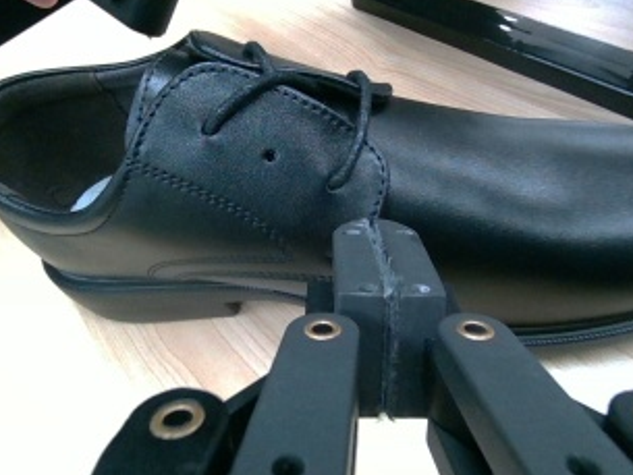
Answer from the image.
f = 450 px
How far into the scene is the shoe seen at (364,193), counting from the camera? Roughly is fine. ~5 inches
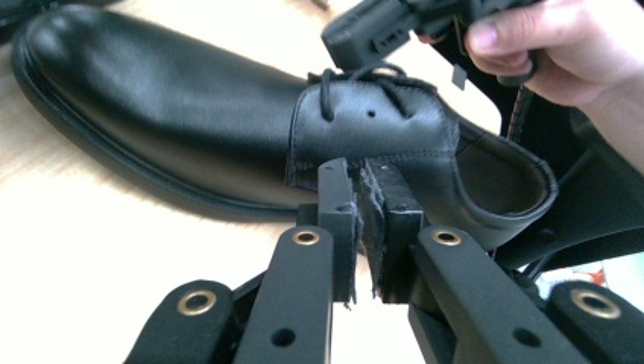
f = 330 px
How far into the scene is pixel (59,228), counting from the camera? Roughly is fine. ~6 inches
